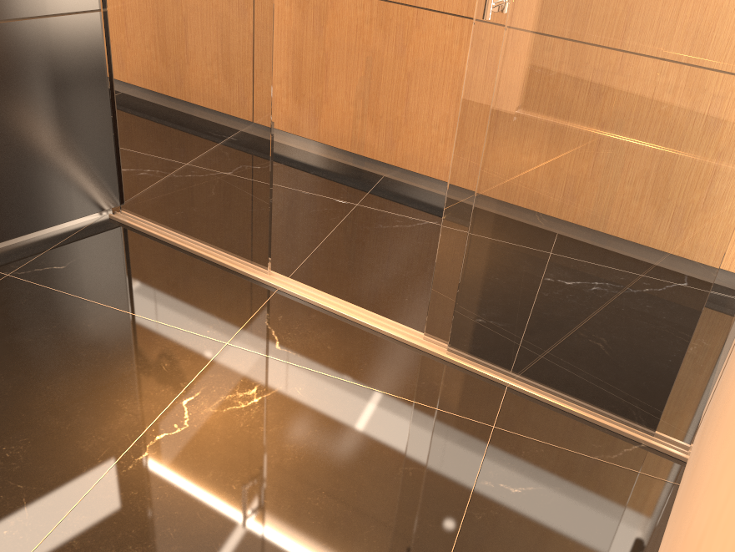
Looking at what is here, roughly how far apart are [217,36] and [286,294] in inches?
40.5

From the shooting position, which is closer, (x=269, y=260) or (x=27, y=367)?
(x=27, y=367)

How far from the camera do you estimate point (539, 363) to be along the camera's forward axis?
2.55m

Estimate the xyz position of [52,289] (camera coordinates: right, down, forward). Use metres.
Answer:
(-1.24, 0.05, 2.91)

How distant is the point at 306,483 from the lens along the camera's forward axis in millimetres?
2171

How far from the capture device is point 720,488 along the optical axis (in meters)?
1.18

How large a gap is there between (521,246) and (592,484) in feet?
2.52

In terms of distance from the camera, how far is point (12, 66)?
2812 mm

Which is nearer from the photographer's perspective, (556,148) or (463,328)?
(556,148)

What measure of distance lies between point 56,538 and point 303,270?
1.55 meters

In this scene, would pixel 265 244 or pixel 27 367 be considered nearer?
pixel 27 367

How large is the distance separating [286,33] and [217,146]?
134 cm

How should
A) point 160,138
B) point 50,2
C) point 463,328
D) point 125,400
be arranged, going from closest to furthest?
point 125,400
point 463,328
point 50,2
point 160,138

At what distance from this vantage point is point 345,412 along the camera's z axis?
96.5 inches

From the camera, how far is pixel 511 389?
8.63 feet

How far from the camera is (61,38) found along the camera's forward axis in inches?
115

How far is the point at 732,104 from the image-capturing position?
191 centimetres

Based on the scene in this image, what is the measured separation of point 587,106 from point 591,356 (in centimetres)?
82

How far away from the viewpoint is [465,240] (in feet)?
8.31

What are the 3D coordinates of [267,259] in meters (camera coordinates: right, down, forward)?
(-0.42, -0.07, 3.07)

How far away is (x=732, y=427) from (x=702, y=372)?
947 mm

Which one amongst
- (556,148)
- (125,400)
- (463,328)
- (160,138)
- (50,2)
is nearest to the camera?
(556,148)

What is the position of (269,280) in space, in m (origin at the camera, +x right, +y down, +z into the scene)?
(-0.41, 0.02, 3.07)
